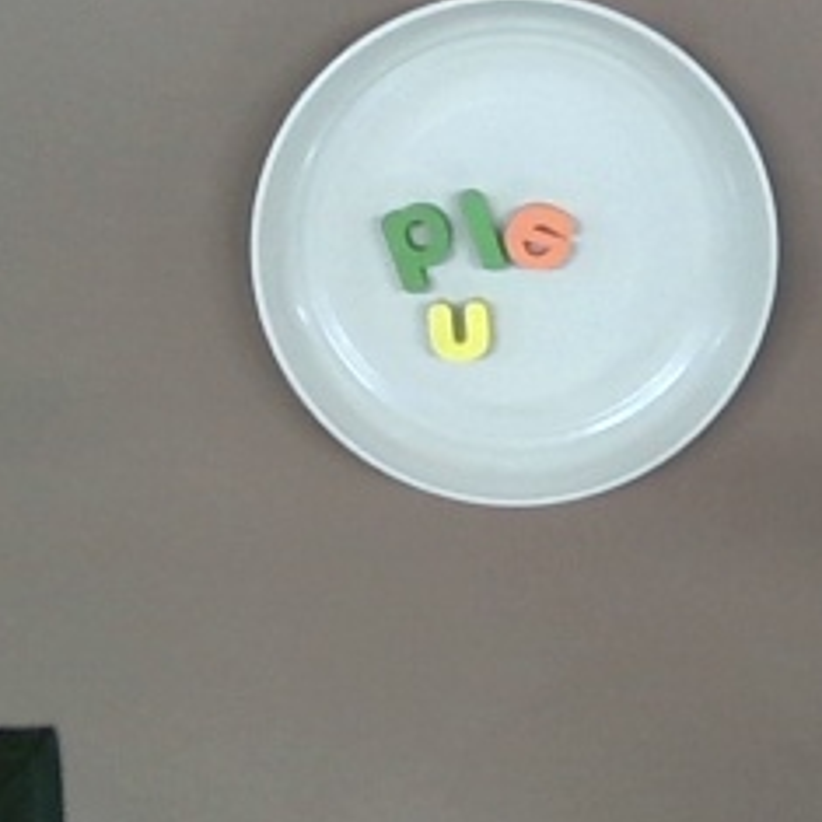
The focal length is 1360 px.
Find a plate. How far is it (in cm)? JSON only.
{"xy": [519, 218], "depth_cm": 52.2}
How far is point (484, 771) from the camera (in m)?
0.587
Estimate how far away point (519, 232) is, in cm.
52.2
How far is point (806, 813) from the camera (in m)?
0.592
